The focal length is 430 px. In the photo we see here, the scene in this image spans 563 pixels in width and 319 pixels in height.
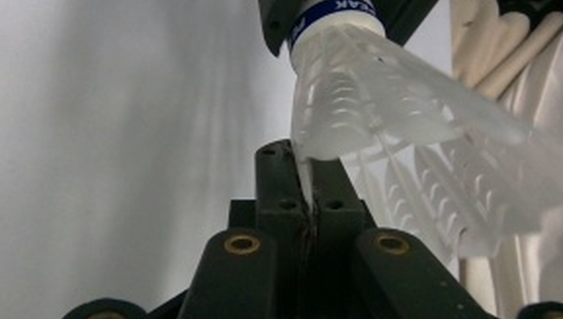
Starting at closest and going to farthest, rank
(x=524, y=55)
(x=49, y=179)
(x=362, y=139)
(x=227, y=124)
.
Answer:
(x=362, y=139), (x=49, y=179), (x=227, y=124), (x=524, y=55)

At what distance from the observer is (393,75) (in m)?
0.09

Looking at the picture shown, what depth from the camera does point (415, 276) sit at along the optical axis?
0.220 feet

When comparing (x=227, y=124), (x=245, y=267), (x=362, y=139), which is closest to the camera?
(x=245, y=267)

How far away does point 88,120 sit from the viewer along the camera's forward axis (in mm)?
169

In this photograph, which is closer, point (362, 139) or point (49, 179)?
point (362, 139)

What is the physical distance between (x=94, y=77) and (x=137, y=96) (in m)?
0.02

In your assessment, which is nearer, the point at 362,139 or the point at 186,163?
the point at 362,139

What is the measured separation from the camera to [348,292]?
83 millimetres

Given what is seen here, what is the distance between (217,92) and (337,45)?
104mm

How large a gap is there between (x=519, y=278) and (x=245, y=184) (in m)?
0.17

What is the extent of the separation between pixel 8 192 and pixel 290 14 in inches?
5.20

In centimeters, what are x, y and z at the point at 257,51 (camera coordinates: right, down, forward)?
(-1.2, -4.9, 19.6)

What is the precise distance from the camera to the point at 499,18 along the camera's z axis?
32.1 cm

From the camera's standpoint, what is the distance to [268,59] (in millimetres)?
196

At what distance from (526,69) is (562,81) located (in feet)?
0.08

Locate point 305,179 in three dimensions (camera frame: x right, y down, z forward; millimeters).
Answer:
(5, 4, 95)

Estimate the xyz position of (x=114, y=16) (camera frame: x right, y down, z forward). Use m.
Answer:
(-0.073, -0.062, 0.180)

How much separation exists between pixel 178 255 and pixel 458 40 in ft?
0.79

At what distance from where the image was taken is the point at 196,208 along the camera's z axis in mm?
175

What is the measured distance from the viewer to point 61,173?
0.535 ft

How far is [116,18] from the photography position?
180 mm

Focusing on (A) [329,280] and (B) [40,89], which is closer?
(A) [329,280]
